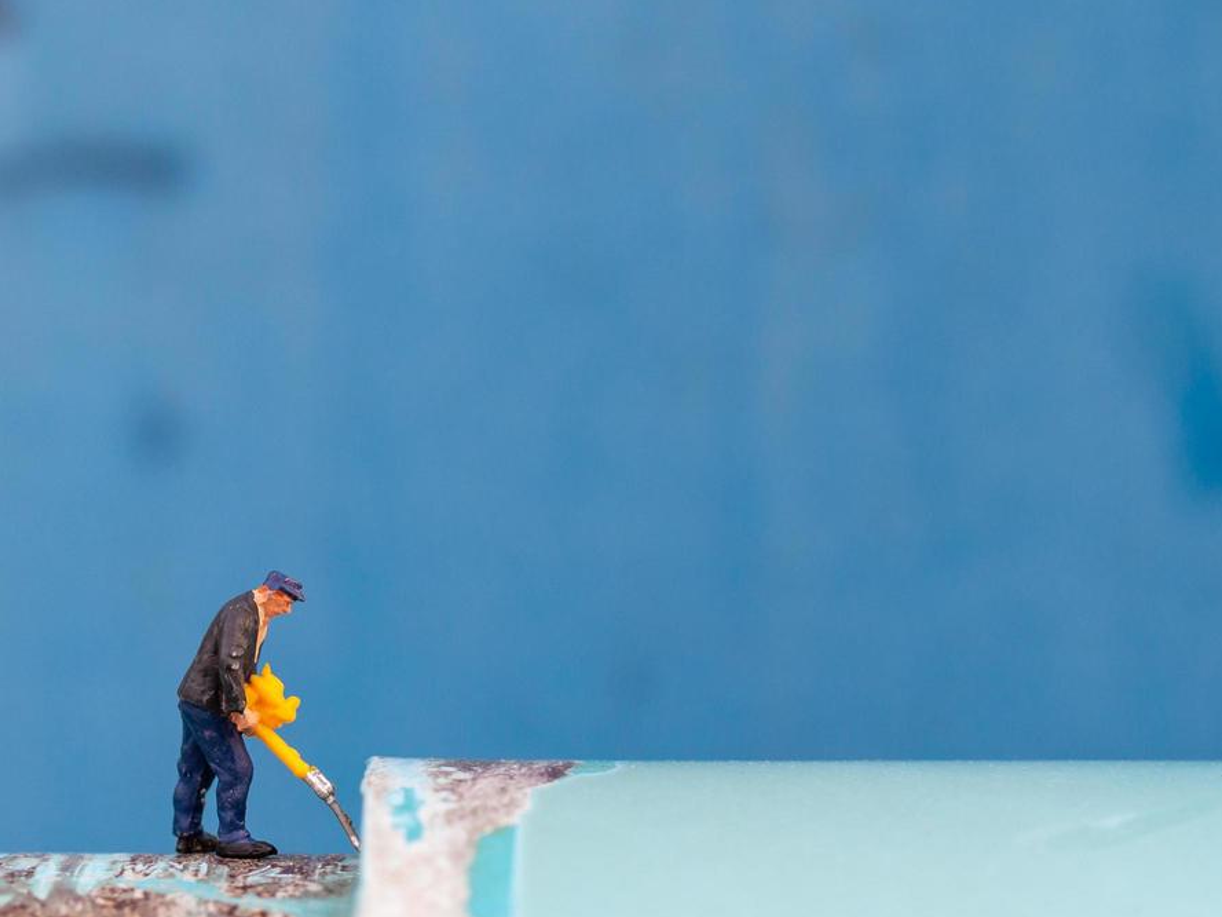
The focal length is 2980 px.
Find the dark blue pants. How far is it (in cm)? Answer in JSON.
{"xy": [211, 767], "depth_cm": 21.1}
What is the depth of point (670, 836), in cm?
17.3
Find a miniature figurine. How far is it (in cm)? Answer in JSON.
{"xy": [224, 722], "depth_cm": 20.9}
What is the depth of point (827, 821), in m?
0.175
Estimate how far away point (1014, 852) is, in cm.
17.3
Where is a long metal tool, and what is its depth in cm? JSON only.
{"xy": [285, 752], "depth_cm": 21.0}
